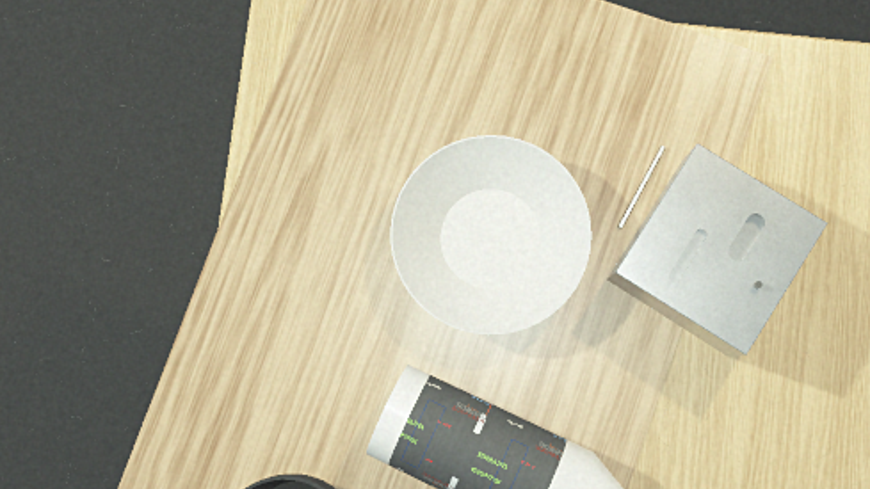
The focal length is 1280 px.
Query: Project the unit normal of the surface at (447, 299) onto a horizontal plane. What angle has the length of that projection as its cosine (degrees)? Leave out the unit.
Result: 46
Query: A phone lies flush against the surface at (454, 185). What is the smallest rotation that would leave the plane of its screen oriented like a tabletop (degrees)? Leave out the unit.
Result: 43
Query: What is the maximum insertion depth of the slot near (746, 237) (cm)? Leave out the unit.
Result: 0.8
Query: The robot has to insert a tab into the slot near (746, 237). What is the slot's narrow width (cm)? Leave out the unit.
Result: 1.1
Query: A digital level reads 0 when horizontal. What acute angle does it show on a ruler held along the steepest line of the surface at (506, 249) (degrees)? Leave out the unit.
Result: 0
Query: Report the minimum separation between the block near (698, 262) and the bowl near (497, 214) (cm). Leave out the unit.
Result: 1.6
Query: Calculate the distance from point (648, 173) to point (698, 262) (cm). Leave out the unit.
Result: 8.7
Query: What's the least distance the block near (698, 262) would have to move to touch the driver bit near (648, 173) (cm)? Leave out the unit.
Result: 0.9
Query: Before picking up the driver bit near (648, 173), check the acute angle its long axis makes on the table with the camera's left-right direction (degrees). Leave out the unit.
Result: 61
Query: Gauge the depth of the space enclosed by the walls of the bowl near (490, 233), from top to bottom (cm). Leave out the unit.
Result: 2.8
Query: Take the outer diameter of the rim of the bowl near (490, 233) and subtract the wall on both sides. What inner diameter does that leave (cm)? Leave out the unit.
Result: 12.2
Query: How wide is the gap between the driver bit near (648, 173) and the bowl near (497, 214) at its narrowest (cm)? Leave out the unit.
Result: 3.6
